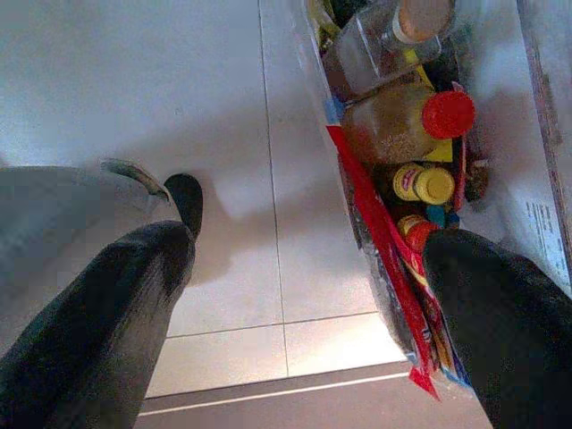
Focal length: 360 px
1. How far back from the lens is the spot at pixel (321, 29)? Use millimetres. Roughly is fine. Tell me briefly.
434 mm or so.
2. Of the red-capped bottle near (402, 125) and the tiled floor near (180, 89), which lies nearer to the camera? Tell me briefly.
The nearer one is the red-capped bottle.
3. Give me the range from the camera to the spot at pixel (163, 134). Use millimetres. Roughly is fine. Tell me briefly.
Its depth is about 587 mm.
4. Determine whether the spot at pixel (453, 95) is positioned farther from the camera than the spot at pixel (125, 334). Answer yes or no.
yes
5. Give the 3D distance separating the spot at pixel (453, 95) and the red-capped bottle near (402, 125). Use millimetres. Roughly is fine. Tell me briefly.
It's about 58 mm.
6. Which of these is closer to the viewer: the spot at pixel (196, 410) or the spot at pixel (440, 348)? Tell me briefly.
It's the spot at pixel (440, 348).
